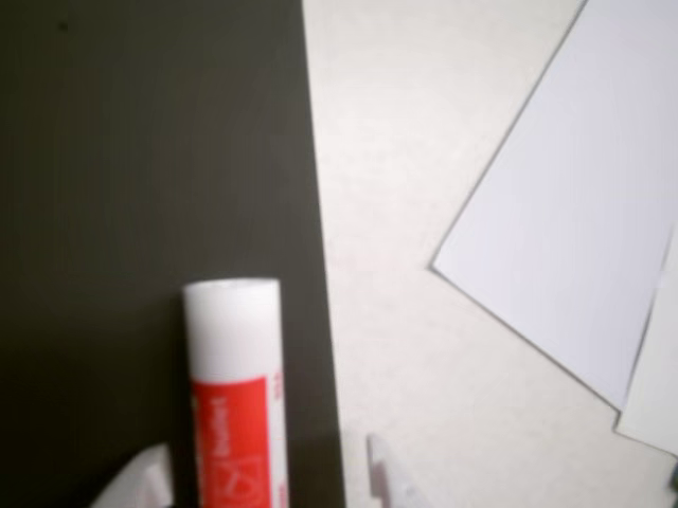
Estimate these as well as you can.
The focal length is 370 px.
> The red marker at [234, 391] from the point at [235, 116], distance? Use centimeters.
5.2 centimetres
> How far does the camera sit from the point at [271, 436]? Use centimeters.
6.5 centimetres
> Compute the depth of the red marker at [234, 391] in camera coordinates. Use centimeters.
6.2 centimetres
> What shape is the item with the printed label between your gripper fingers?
A cylinder, like a short tube
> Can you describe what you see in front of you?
A white and red item with printing on it lies on a dark, flat panel, near the tips of my gripper. To the right is a pale surface with white, paper-like sheets on it. The picture is a little blurry.
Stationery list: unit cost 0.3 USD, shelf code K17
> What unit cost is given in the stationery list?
0.3 USD
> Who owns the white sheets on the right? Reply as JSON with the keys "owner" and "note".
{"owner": null, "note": "I can't tell who owns the sheets from the photo."}
> I want to know how far the point at [355, 90] is from the camera. Use centimeters.
8.1 centimetres
